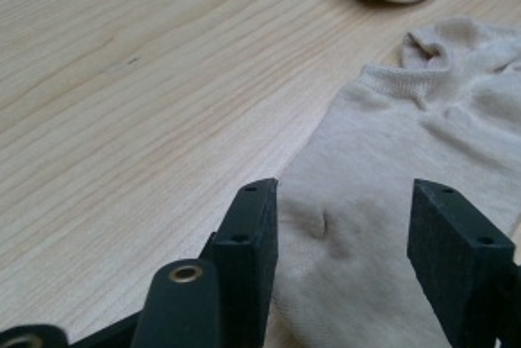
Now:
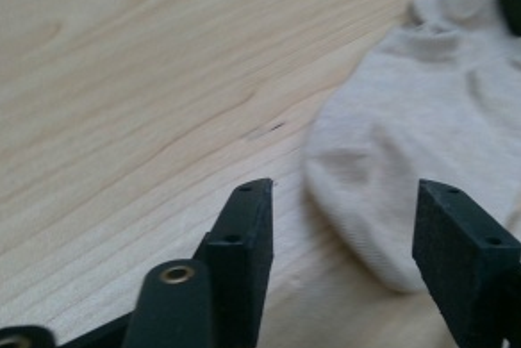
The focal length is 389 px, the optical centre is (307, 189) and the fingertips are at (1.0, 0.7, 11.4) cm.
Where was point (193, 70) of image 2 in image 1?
[56, 26]
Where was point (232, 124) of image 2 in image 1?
[93, 63]
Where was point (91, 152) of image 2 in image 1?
out of view
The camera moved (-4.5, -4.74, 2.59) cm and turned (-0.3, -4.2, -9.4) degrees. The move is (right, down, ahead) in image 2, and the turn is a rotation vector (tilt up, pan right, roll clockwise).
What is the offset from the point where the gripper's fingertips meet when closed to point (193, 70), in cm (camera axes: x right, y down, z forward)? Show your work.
In image 1: (56, 26)
Lens distortion: small
With the camera's turn undone = (56, 26) rotated by (0.3, 4.2, 9.4) degrees = (122, -5)
Disparity in y = -5 - 70 = -75 px
Pixels from centre = -5 - 189 = -194 px
Depth = (focal length * move down - pixels from centre * move ahead) / disparity = (389 * (-4.74) - (-194) * 2.59) / (-75) = (-1843.86 - (-502.46)) / (-75) = -1341.4 / (-75) = 17.9 cm
Right of the camera = (x - centre x) * depth / focal length = (193 - 307) * 17.9 / 389 = -5.2 cm
Down from the camera = (y - centre y) * depth / focal length = (70 - 189) * 17.9 / 389 = -5.5 cm
From the fingertips = (right, down, depth) - fingertips = (-5.2, -5.5, 17.9) - (1.0, 0.7, 11.4) = (-6.2, -6.2, 6.5) cm
Is that point where the fingertips would close? no
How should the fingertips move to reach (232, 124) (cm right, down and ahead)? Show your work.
In image 1: (93, 63)
Lens distortion: small
With the camera's turn undone = (93, 63) rotated by (0.3, 4.2, 9.4) degrees = (151, 35)
Disparity in y = 35 - 124 = -89 px
Pixels from centre = 35 - 189 = -154 px
Depth = (focal length * move down - pixels from centre * move ahead) / disparity = (389 * (-4.74) - (-154) * 2.59) / (-89) = (-1843.86 - (-398.86)) / (-89) = -1445 / (-89) = 16.2 cm
Right of the camera = (x - centre x) * depth / focal length = (232 - 307) * 16.2 / 389 = -3.1 cm
Down from the camera = (y - centre y) * depth / focal length = (124 - 189) * 16.2 / 389 = -2.7 cm
From the fingertips = (right, down, depth) - fingertips = (-3.1, -2.7, 16.2) - (1.0, 0.7, 11.4) = (-4.1, -3.4, 4.8) cm
Is that point where the fingertips would close? no
